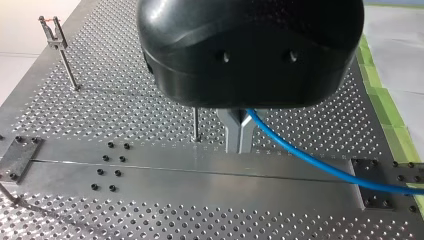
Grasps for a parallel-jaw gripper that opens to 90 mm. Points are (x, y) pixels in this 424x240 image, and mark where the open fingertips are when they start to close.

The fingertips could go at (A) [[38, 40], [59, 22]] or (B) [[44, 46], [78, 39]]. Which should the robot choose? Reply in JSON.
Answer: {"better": "A", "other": "misses"}

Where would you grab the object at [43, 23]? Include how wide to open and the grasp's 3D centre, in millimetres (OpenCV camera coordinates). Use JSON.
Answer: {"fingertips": [[36, 33], [69, 27]], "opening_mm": 57, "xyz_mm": [-299, -183, 562]}

